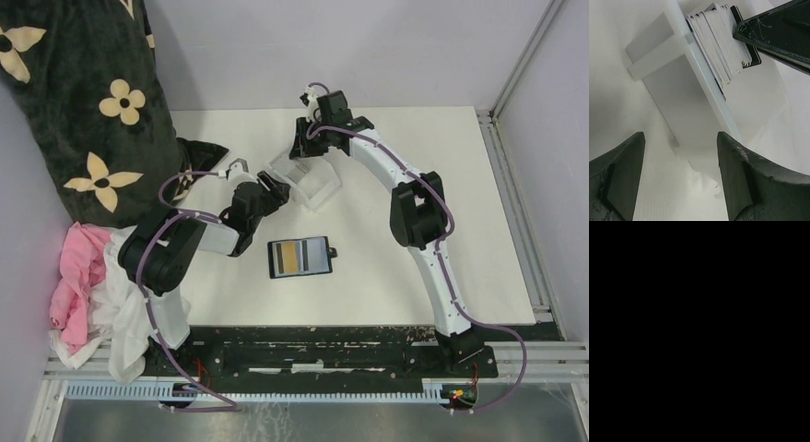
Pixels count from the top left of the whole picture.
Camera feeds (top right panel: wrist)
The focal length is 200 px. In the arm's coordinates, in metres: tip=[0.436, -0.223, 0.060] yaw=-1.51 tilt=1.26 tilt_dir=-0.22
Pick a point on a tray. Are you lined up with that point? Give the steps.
Tray: at (683, 92)
Where the gripper would land, going straight down: (647, 142)
Gap right in the picture ≈ 0.002 m
Gap up in the picture ≈ 0.035 m
Picture right, in the arm's axes = (cos(yaw), sin(yaw)) = (cos(-1.51), sin(-1.51)) = (0.061, -0.998)
Picture up, in the arm's axes = (-sin(yaw), cos(yaw)) = (0.998, 0.061)
Move = gap right * picture right + gap up * picture up = 0.002 * (0.061, -0.998) + 0.035 * (0.998, 0.061) = (0.035, 0.000) m
New position = tip + move = (0.436, -0.223) + (0.035, 0.000) = (0.471, -0.223) m
Distance to move = sqrt(0.035^2 + 0.000^2) = 0.035 m
Lined up (within 0.02 m)? 0.035 >= 0.02, so no
